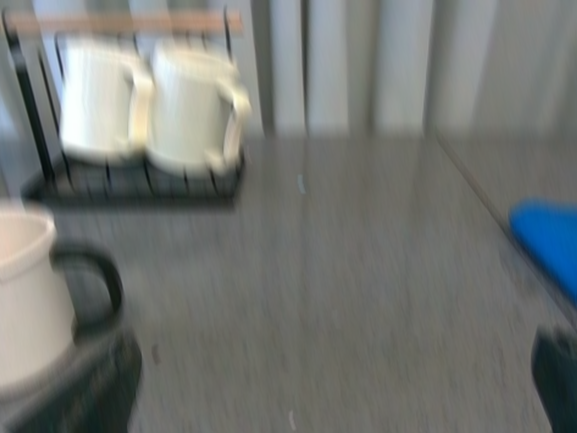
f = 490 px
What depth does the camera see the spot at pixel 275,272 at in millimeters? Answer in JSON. {"result_mm": 401}
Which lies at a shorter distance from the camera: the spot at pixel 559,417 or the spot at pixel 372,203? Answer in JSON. {"result": "spot at pixel 559,417"}
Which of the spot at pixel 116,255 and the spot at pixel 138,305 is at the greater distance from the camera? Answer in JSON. {"result": "spot at pixel 116,255"}
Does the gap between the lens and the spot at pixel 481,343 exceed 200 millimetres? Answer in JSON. {"result": true}
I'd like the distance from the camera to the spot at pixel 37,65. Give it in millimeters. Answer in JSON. {"result_mm": 504}
